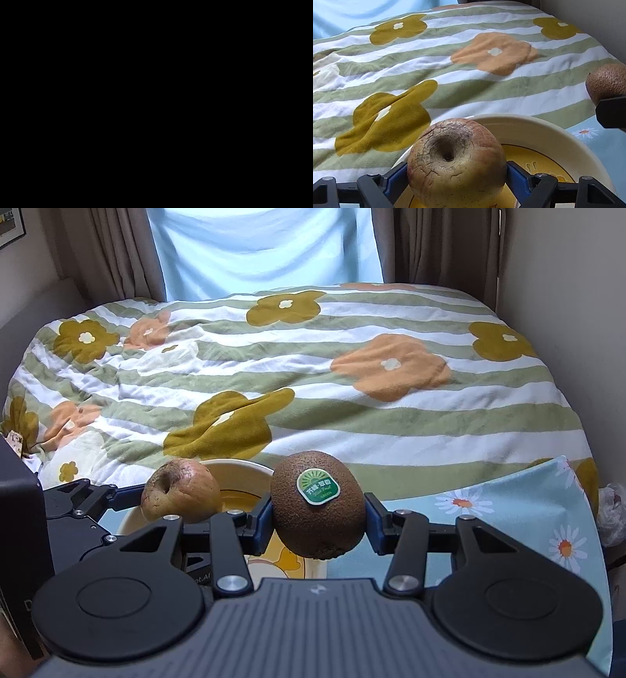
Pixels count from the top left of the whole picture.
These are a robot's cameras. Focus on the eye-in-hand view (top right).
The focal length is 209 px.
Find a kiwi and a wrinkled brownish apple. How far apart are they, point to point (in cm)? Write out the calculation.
Kiwi: at (613, 86), depth ≈ 10.1 cm
Wrinkled brownish apple: at (456, 166), depth ≈ 11.9 cm
Offset across the image ≈ 10.8 cm
Depth offset = 11.9 − 10.1 = 1.8 cm
Total distance = √(offset across the image² + depth offset²) = √(10.8² + 1.8²) = 10.9 cm
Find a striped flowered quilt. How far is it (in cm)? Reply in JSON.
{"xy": [432, 59], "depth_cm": 67.7}
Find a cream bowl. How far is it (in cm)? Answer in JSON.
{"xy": [566, 136], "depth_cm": 17.5}
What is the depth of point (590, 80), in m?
0.121
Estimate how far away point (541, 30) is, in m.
0.782
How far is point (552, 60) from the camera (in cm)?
61.5
